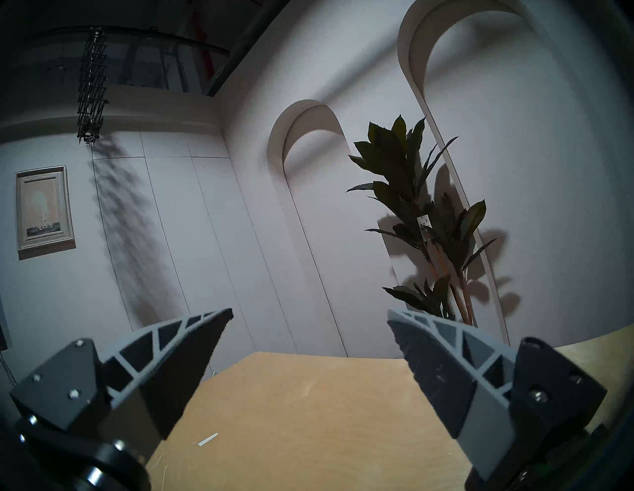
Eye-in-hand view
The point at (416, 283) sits 140 cm from the camera.
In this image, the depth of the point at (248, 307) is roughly 207 cm.
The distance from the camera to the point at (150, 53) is 277 cm.
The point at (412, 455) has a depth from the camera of 26 cm.
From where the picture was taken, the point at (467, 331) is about 8 cm away.
